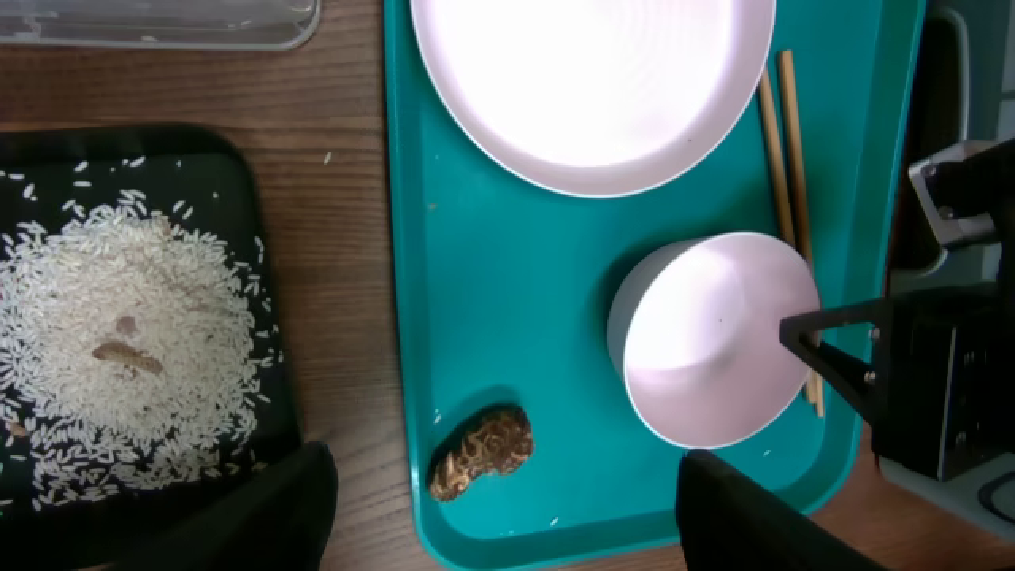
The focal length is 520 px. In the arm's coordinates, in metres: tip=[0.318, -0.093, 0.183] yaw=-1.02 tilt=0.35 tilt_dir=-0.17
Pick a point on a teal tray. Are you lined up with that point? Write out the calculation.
Teal tray: at (516, 254)
Going straight down, the gripper lands at: (424, 282)
Error right in the image: about 0.051 m
Error up in the image: about 0.014 m
Image right, in the arm's axes = (cos(yaw), sin(yaw)) = (cos(-1.02), sin(-1.02)) = (0.523, -0.852)
Image up, in the arm's axes = (-sin(yaw), cos(yaw)) = (0.852, 0.523)
Move = error right * image right + error up * image up = 0.051 * (0.523, -0.852) + 0.014 * (0.852, 0.523) = (0.039, -0.036) m
Goal = tip + move = (0.318, -0.093) + (0.039, -0.036) = (0.357, -0.129) m
Distance to move = sqrt(0.039^2 + (-0.036)^2) = 0.053 m
Lined up (within 0.02 m)? 0.053 >= 0.02, so no
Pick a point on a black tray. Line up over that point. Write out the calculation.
Black tray: at (72, 536)
Going straight down, the gripper lands at: (424, 282)
Error right in the image: about -0.178 m
Error up in the image: about -0.120 m
Image right, in the arm's axes = (cos(yaw), sin(yaw)) = (cos(-1.02), sin(-1.02)) = (0.523, -0.852)
Image up, in the arm's axes = (-sin(yaw), cos(yaw)) = (0.852, 0.523)
Move = error right * image right + error up * image up = -0.178 * (0.523, -0.852) + (-0.120) * (0.852, 0.523) = (-0.195, 0.089) m
Goal = tip + move = (0.318, -0.093) + (-0.195, 0.089) = (0.123, -0.004) m
Distance to move = sqrt((-0.195)^2 + 0.089^2) = 0.214 m
Lined up to begin with (within 0.02 m)? 0.214 >= 0.02, so no
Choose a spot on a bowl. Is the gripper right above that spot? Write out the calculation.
Bowl: at (714, 375)
Going straight down, the gripper lands at: (424, 282)
Error right in the image: about 0.179 m
Error up in the image: about -0.065 m
Image right, in the arm's axes = (cos(yaw), sin(yaw)) = (cos(-1.02), sin(-1.02)) = (0.523, -0.852)
Image up, in the arm's axes = (-sin(yaw), cos(yaw)) = (0.852, 0.523)
Move = error right * image right + error up * image up = 0.179 * (0.523, -0.852) + (-0.065) * (0.852, 0.523) = (0.038, -0.187) m
Goal = tip + move = (0.318, -0.093) + (0.038, -0.187) = (0.356, -0.280) m
Distance to move = sqrt(0.038^2 + (-0.187)^2) = 0.191 m
Lined up (within 0.02 m)? 0.191 >= 0.02, so no
